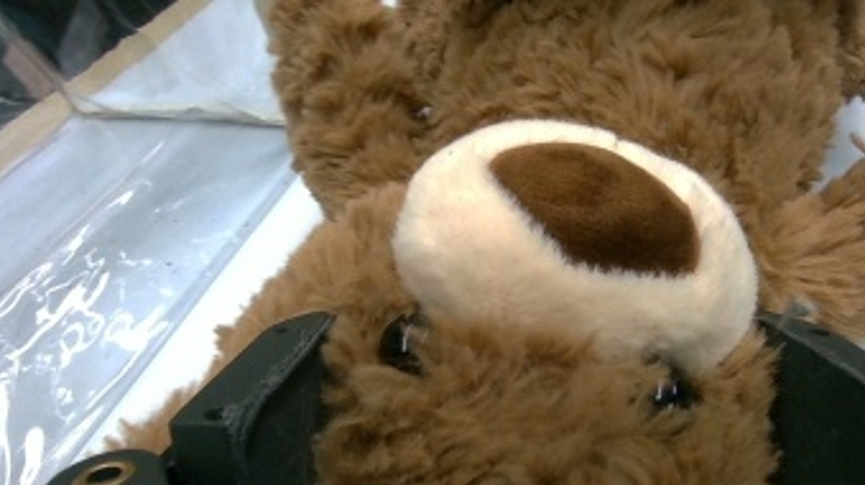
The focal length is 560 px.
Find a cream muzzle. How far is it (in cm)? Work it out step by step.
Position in the image: (501, 271)
Endpoints: (410, 194), (756, 283)
Size in the image = sqrt((756 - 410)^2 + (283 - 194)^2) = 357 px
Real size ≈ 5.5 cm
Depth = focal length * real size / size in the image = 560 * 5.5 / 357 = 8.6 cm
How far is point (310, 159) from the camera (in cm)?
17.3
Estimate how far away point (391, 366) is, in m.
0.086
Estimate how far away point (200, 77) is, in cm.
31.9
